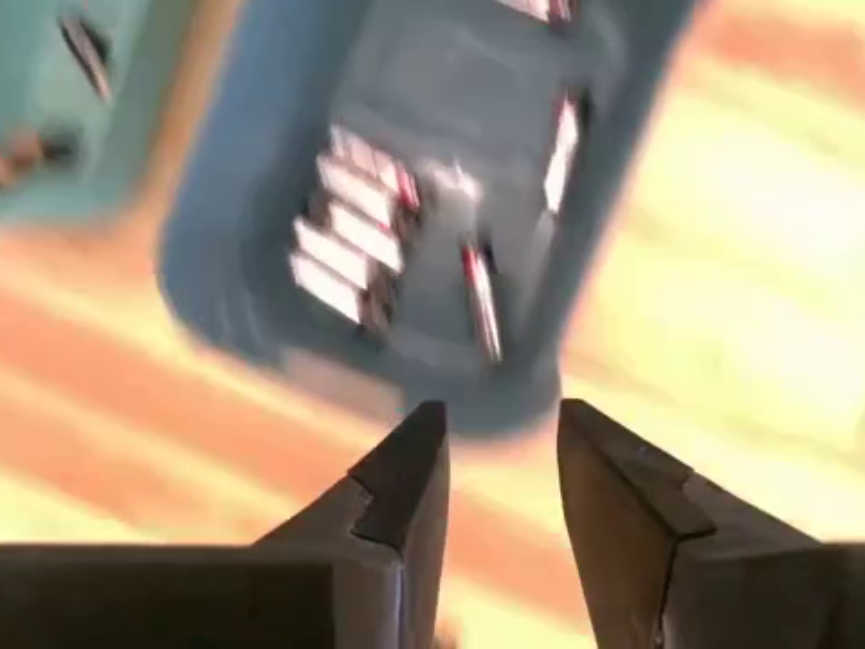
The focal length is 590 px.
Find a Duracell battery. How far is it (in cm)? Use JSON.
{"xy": [476, 251], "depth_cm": 25.6}
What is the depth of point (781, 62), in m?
0.253
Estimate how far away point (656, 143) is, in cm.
25.8
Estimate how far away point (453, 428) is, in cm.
26.9
